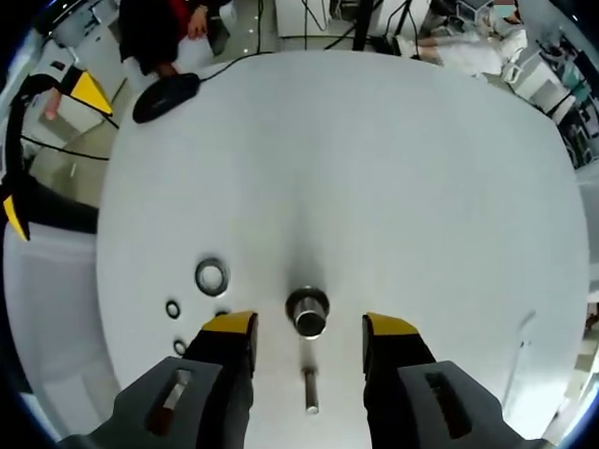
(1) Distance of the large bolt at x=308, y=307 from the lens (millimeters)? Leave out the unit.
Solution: 116
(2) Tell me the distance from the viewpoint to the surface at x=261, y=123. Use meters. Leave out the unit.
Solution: 0.210
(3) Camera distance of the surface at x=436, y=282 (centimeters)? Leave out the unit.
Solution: 17.3
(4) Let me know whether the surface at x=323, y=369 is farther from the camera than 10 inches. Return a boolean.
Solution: False
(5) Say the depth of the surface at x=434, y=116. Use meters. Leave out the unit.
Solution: 0.212
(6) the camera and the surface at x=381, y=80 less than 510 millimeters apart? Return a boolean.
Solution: True
